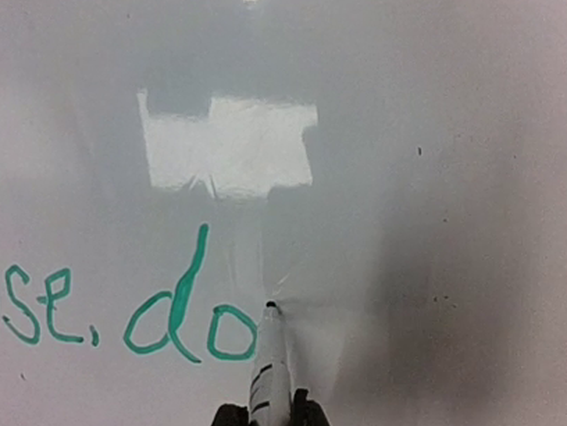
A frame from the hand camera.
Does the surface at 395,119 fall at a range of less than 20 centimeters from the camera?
yes
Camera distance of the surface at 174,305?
0.151 meters
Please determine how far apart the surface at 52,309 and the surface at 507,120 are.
0.163 meters
